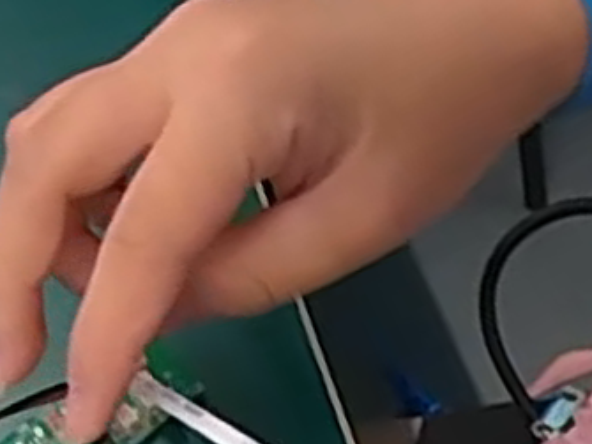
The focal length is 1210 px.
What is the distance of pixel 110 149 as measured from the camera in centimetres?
23.3

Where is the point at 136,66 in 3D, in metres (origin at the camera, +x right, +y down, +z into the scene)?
(-0.032, -0.031, 0.238)

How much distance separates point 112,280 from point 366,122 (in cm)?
5.7

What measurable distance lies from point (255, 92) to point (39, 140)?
45mm

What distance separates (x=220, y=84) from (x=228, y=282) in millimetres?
42

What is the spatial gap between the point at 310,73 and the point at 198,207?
3.3 centimetres

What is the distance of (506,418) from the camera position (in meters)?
0.464

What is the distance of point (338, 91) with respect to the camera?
22.8 cm

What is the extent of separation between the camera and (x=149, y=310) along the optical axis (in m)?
0.225

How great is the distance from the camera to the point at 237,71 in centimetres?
22.5

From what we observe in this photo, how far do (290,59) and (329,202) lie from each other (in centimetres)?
3.0

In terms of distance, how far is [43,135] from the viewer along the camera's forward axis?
0.234m

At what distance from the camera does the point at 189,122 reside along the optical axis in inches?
8.82

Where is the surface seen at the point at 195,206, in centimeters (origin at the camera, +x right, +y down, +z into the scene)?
(-1.8, -0.3, 22.2)

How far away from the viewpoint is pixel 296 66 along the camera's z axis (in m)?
0.226

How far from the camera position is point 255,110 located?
22.3 centimetres

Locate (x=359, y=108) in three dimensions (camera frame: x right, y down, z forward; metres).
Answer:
(0.012, -0.022, 0.231)
